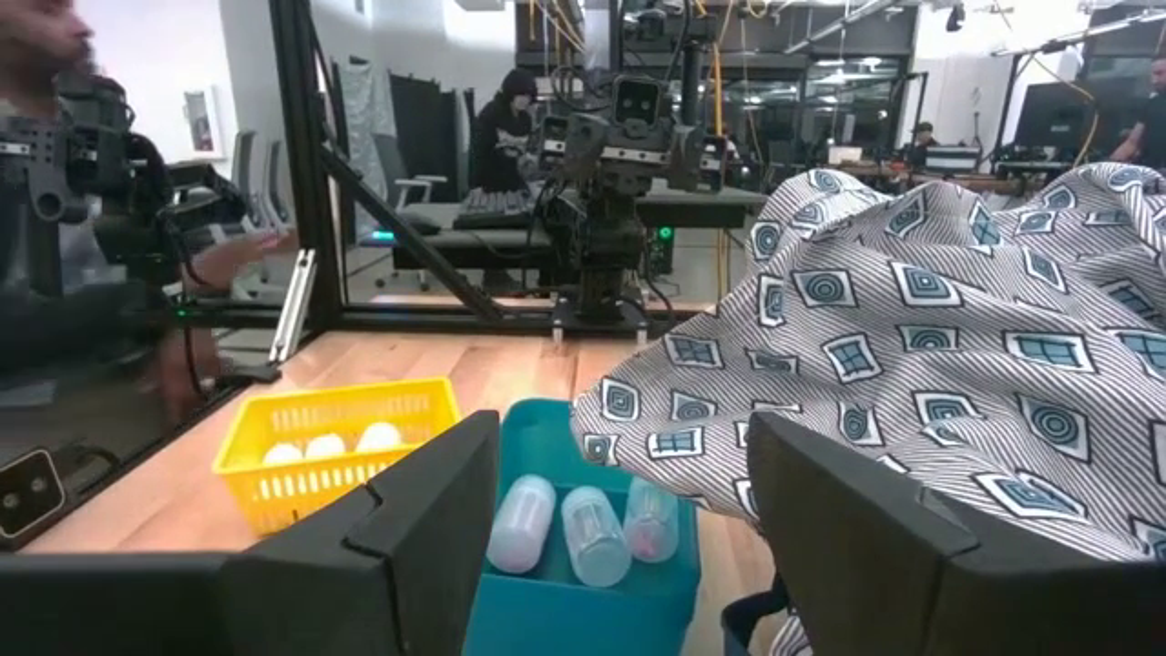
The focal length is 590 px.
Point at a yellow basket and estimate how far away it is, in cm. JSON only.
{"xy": [281, 492], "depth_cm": 37.1}
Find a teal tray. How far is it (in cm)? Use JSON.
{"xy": [543, 616], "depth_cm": 26.5}
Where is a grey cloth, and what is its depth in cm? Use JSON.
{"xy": [937, 325], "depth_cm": 20.1}
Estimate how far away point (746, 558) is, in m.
0.373
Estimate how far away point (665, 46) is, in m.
1.289
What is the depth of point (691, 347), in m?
0.239
